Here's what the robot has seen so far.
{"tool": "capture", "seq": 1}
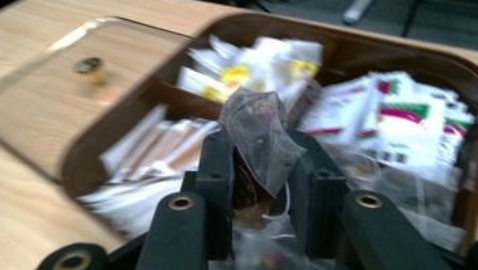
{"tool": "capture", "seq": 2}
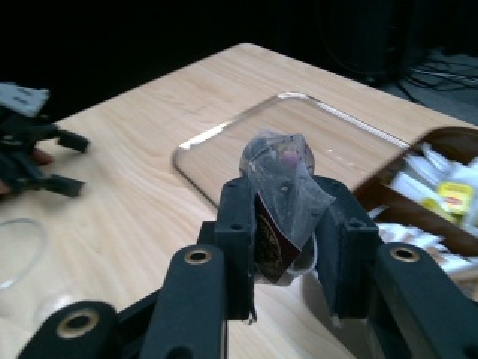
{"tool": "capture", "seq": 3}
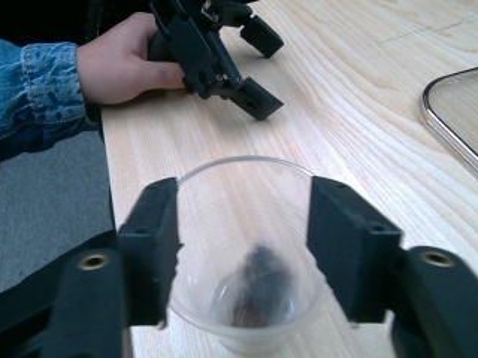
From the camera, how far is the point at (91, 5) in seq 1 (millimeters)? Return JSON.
{"answer_mm": 513}

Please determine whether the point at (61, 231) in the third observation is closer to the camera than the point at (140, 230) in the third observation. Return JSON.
{"answer": false}

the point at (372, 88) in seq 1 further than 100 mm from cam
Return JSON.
{"answer": true}

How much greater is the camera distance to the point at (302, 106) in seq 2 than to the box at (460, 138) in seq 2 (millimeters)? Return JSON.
{"answer_mm": 176}

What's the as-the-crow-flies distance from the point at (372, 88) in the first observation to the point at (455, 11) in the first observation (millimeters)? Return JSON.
{"answer_mm": 1665}

